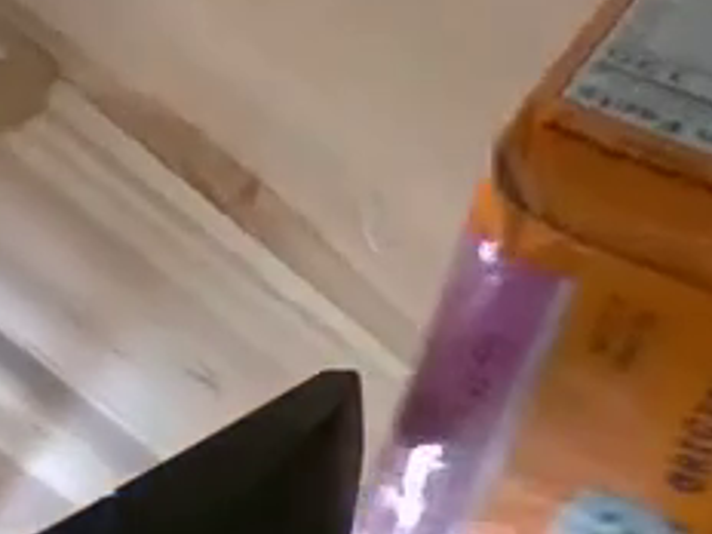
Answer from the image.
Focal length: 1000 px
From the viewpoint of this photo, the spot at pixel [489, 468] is 4.1 in away.
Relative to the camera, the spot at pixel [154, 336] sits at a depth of 11.5 in.
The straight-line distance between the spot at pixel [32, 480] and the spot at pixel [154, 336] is 3.4 in.
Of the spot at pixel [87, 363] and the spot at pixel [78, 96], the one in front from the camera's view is the spot at pixel [78, 96].
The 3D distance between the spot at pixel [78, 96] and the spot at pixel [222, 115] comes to 1.6 in.
